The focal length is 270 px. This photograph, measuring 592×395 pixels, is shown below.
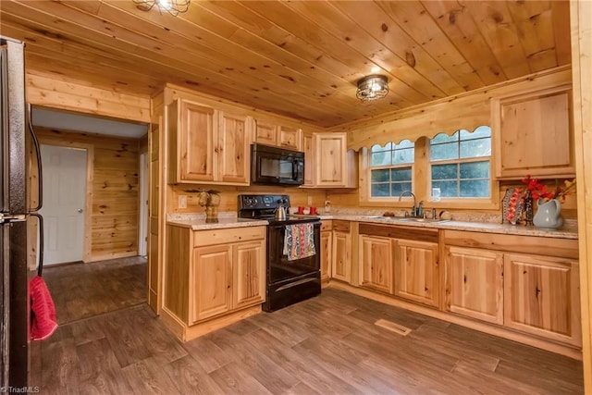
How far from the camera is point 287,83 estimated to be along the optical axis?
8.74ft

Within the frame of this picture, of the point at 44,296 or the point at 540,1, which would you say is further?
the point at 540,1

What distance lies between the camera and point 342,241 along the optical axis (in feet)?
11.5

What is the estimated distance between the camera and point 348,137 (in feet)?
13.0

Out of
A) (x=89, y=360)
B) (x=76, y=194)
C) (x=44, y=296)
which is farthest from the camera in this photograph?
(x=76, y=194)

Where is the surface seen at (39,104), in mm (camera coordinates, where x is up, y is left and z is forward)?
(801, 2222, 2334)

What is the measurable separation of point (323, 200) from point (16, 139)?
3.66 meters

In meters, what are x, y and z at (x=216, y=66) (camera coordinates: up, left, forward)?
(1.12, 0.68, 2.31)

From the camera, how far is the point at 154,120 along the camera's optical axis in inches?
113

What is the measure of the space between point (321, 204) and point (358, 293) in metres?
1.52

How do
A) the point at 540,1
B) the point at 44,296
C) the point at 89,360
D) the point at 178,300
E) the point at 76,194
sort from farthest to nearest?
the point at 76,194 > the point at 178,300 > the point at 89,360 > the point at 540,1 > the point at 44,296

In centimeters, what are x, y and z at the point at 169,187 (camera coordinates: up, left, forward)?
(10, 127, 271)

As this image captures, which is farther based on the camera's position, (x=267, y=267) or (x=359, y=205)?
(x=359, y=205)

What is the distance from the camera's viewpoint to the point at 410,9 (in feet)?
5.32

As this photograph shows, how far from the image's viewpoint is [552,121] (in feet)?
7.41

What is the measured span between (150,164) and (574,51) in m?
3.44

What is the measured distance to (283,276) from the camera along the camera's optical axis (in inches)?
115

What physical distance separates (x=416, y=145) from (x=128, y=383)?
11.9 feet

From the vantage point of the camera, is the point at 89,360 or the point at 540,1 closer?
the point at 540,1

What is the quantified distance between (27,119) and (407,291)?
3.23 m

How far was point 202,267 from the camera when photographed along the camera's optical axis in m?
2.34

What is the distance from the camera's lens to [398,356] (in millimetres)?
2033

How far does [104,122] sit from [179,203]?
2535mm
